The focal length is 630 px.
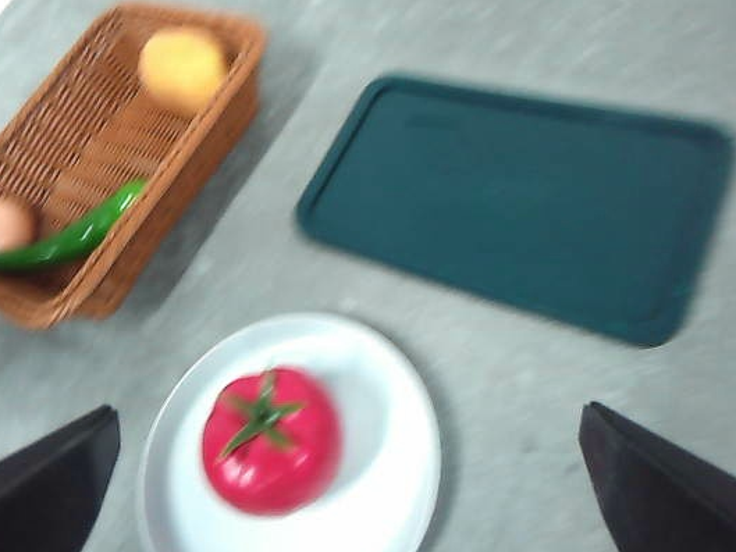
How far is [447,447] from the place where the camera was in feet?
1.189

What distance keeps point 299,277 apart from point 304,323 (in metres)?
0.049

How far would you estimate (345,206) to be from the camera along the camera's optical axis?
459mm

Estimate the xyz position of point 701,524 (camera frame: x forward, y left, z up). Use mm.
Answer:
(88, -46, -34)

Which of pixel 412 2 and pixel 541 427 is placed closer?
pixel 541 427

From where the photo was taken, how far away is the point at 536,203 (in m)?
0.416

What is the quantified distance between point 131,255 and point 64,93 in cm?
19.0

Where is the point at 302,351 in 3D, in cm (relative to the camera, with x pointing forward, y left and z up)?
(40.8, 4.3, -4.9)

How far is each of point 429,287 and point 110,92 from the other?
1.197 ft

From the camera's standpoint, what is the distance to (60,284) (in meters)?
0.484

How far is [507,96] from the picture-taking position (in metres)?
0.462

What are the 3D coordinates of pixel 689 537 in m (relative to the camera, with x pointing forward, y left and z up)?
(0.091, -0.045, -0.037)

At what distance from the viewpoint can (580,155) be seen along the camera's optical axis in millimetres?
424

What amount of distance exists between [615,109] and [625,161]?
0.047 m

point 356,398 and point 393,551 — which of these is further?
point 356,398

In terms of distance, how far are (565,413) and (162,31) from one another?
45.8 centimetres

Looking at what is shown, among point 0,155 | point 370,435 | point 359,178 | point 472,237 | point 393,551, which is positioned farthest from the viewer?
point 0,155

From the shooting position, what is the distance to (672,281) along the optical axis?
366 mm

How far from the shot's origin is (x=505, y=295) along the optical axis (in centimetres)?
38.9

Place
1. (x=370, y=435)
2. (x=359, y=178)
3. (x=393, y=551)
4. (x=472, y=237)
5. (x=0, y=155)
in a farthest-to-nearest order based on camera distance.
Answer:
(x=0, y=155)
(x=359, y=178)
(x=472, y=237)
(x=370, y=435)
(x=393, y=551)

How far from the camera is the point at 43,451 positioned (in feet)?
0.328

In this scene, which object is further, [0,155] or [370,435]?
[0,155]

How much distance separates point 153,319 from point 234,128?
0.168 meters
